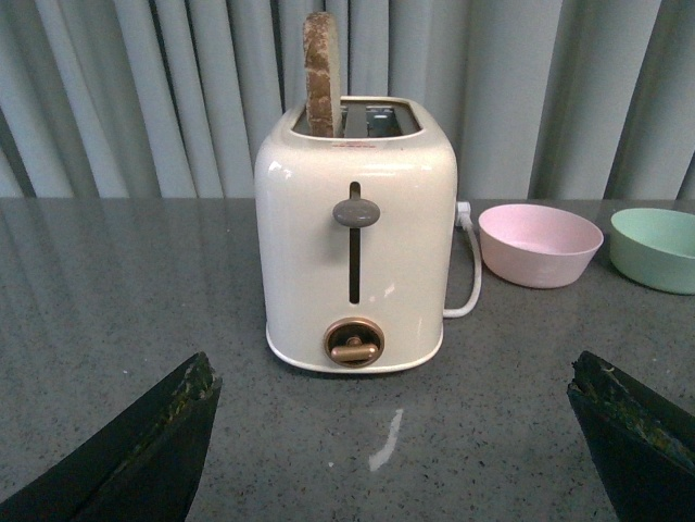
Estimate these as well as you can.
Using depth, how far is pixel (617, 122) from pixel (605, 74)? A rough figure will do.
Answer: approx. 0.07 metres
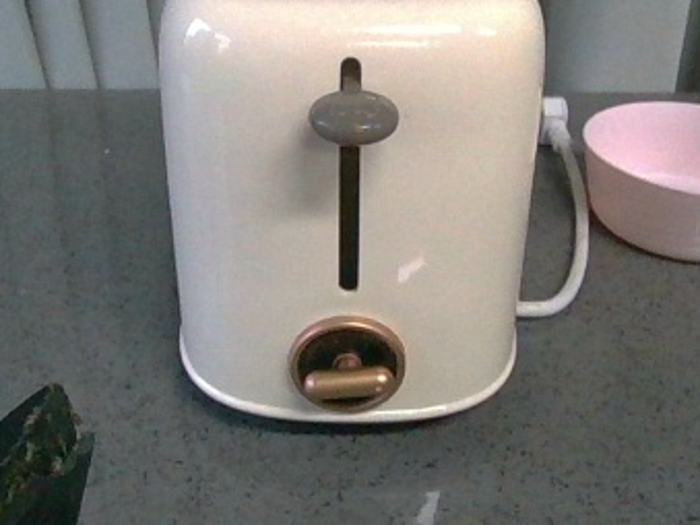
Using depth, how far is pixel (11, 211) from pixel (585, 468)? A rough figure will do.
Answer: approx. 0.33 metres
